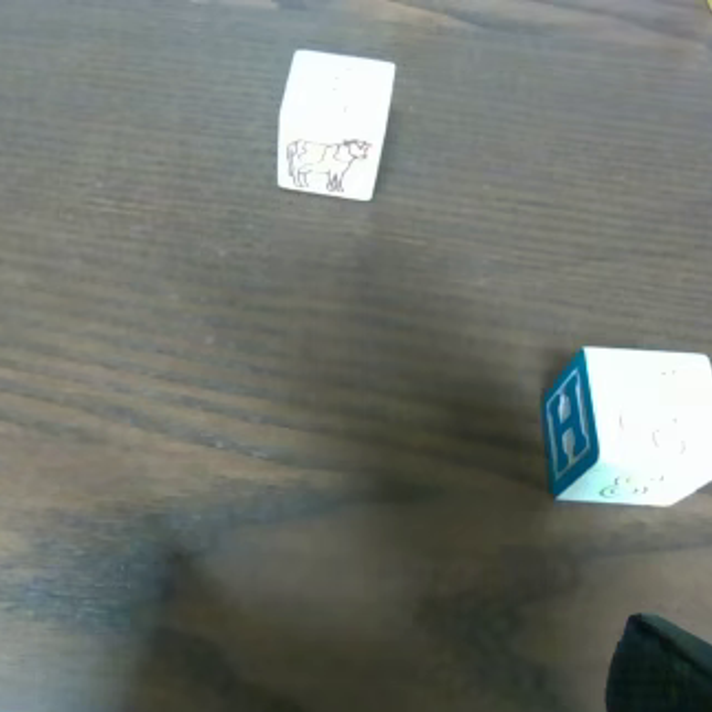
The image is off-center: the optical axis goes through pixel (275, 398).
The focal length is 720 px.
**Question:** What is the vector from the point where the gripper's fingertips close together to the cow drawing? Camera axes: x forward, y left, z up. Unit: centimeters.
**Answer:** (11.8, -1.2, 10.6)

